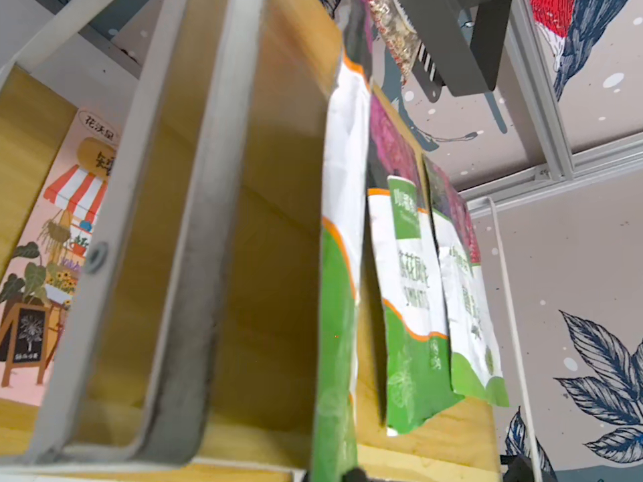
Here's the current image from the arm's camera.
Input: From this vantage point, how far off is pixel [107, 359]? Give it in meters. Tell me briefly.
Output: The distance between the lens and pixel [107, 359] is 0.09m.
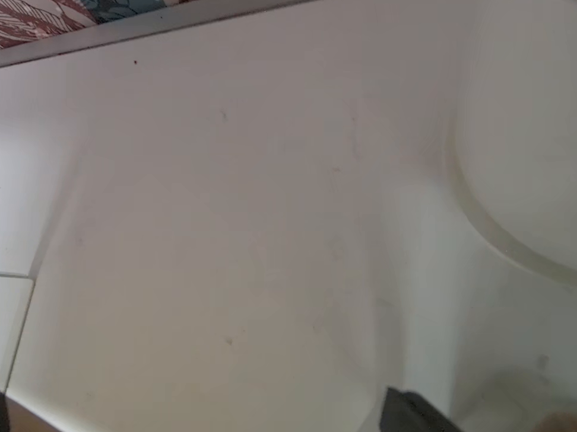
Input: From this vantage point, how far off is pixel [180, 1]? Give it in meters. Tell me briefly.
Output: The distance between the lens and pixel [180, 1] is 0.34m.
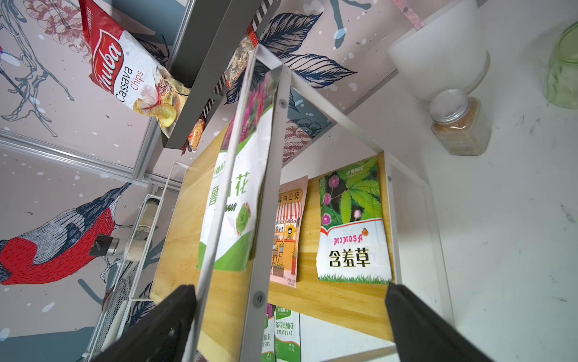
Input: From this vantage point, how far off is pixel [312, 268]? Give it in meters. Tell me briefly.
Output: The distance between the lens and pixel [312, 268] is 0.30m.
